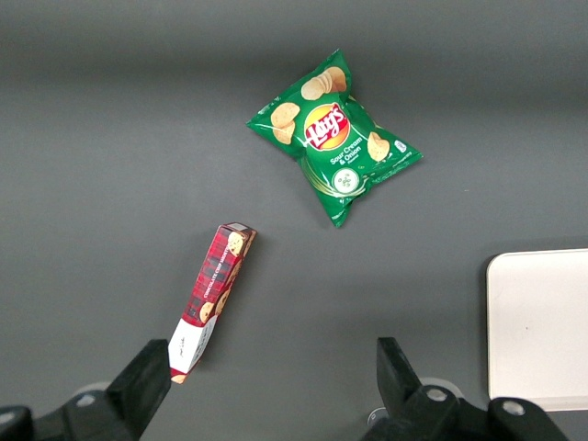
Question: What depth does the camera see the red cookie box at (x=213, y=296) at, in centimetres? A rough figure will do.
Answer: 49 cm

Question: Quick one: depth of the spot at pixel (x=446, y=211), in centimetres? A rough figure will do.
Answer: 57 cm

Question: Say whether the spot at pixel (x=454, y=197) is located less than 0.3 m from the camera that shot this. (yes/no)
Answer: no

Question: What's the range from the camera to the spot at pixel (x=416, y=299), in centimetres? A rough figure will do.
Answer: 58 cm

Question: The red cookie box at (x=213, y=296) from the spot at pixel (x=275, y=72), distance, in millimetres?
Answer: 356 mm

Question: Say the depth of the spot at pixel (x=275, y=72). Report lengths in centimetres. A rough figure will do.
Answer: 56 cm

